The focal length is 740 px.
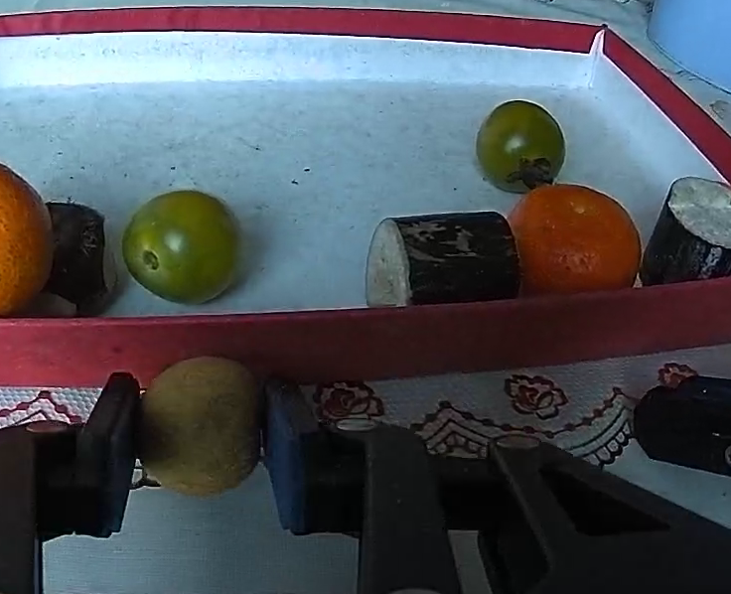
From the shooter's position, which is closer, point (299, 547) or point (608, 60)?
point (299, 547)

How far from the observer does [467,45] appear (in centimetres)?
33.9

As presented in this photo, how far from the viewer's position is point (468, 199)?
0.27 m

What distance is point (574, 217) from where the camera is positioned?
216mm

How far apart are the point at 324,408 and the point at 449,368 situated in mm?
36

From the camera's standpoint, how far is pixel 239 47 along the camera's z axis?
0.32 metres

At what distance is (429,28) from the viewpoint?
33.2cm

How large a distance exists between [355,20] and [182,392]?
236mm

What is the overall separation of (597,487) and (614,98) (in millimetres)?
298

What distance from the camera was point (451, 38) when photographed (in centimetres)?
33.6

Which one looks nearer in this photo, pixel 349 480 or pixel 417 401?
pixel 349 480

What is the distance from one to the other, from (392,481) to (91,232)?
0.14 metres

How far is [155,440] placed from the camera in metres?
0.13

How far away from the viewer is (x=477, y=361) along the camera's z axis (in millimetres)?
202

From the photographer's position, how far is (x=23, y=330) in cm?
15.5

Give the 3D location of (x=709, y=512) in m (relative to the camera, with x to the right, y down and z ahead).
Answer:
(0.094, 0.058, 0.179)

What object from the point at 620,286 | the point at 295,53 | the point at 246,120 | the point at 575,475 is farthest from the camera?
the point at 295,53

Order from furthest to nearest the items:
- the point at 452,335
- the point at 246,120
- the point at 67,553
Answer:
the point at 246,120 > the point at 452,335 > the point at 67,553

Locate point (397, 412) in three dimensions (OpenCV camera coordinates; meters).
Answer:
(0.009, 0.030, 0.195)

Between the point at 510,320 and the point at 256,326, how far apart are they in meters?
0.07

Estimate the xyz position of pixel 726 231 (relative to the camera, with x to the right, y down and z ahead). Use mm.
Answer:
(121, -18, 225)

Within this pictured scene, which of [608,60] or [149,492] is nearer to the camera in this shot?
[149,492]

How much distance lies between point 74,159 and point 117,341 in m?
0.13
